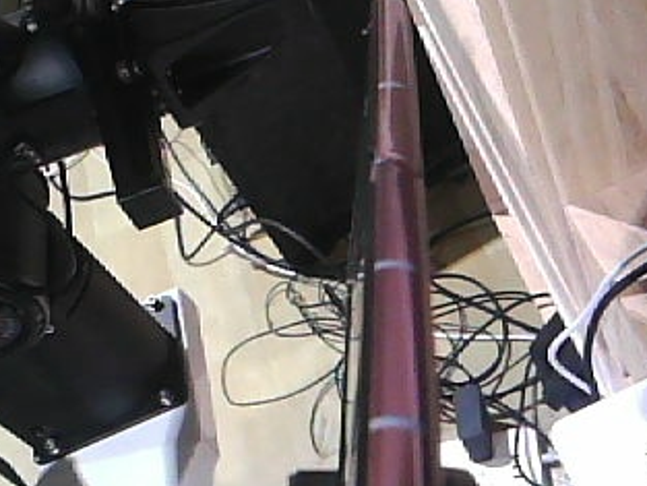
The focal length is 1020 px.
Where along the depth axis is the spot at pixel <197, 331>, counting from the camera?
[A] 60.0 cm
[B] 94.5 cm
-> A
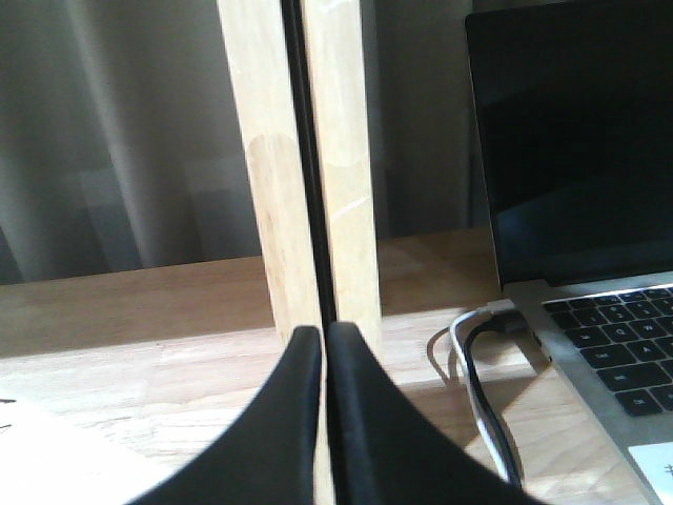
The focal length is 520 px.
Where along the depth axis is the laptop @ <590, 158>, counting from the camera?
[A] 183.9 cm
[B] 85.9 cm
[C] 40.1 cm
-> C
